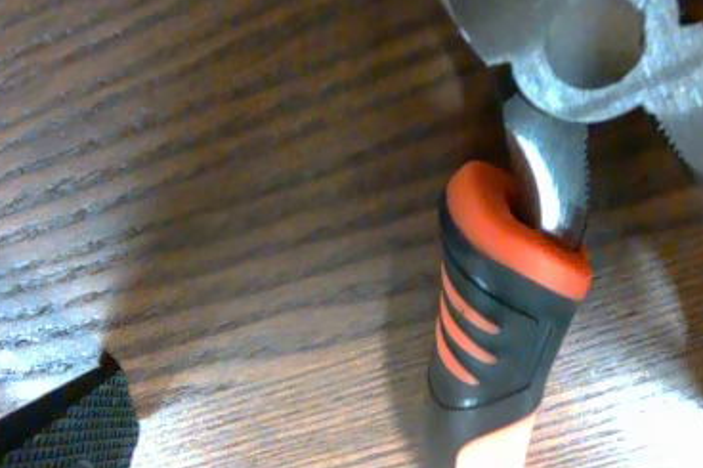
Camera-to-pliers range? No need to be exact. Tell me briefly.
About 57 mm from the camera.
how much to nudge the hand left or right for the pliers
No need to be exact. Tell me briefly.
13 mm right, roughly.
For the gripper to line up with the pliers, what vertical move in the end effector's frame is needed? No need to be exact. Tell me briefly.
60 mm up.
